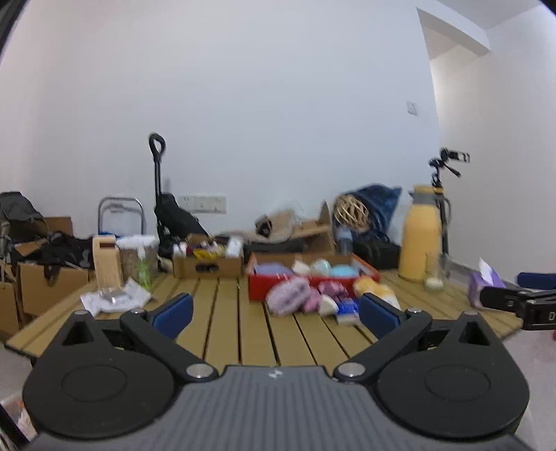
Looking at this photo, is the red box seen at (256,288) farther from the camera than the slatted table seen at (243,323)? Yes.
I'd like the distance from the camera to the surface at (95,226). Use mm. Around 1252 millimetres.
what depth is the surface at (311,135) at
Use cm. Around 136.5 centimetres.
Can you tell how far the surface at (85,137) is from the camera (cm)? Around 116.0 centimetres.
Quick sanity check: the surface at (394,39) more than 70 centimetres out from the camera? Yes.
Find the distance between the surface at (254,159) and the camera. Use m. Around 1.343 metres.
